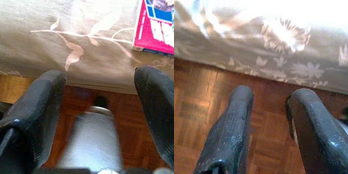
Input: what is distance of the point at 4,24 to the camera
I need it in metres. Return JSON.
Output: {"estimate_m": 0.236}
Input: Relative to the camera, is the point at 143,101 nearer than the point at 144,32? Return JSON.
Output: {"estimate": true}
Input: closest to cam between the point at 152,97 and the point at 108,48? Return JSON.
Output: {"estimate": "point at 152,97"}
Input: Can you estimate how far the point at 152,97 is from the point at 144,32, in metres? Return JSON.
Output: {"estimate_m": 0.182}
